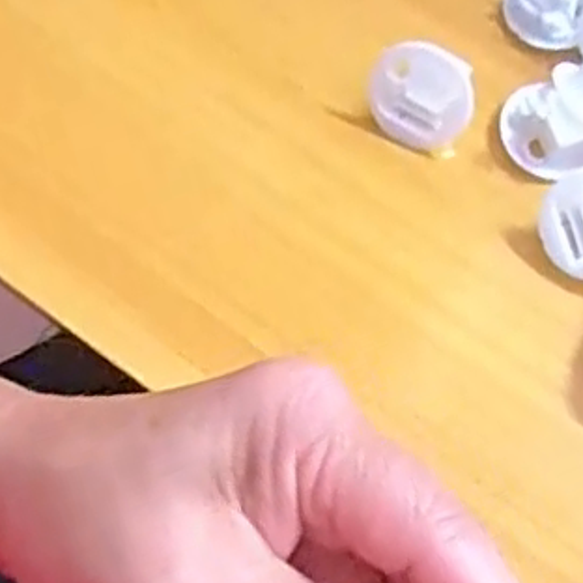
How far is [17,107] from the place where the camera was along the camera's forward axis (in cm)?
34.7

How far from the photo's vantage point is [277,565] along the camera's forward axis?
20.9cm

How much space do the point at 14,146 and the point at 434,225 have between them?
0.445ft

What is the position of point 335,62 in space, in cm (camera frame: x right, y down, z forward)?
(1.5, -7.5, 34.7)

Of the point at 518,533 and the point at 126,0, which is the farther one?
the point at 126,0

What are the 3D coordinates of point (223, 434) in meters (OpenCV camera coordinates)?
(-0.013, 0.028, 0.207)

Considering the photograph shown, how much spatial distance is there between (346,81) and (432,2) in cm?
4.3

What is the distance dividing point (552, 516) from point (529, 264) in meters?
0.077

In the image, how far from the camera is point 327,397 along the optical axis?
0.211 meters

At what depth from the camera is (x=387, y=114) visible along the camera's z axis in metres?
0.331

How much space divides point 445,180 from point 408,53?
0.132ft

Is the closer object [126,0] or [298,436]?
[298,436]

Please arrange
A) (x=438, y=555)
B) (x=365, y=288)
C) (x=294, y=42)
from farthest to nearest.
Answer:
(x=294, y=42) > (x=365, y=288) > (x=438, y=555)

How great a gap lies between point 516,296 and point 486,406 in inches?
1.44

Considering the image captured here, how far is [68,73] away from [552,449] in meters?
0.194

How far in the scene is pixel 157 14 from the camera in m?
0.354

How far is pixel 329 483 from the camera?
0.204 m

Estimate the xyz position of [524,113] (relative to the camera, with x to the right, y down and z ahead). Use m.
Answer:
(0.073, -0.056, 0.327)

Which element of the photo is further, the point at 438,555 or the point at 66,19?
the point at 66,19

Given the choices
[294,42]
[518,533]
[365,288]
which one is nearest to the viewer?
[518,533]

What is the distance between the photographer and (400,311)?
0.315 metres

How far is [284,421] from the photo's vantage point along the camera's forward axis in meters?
0.208

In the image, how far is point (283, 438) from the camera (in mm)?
208
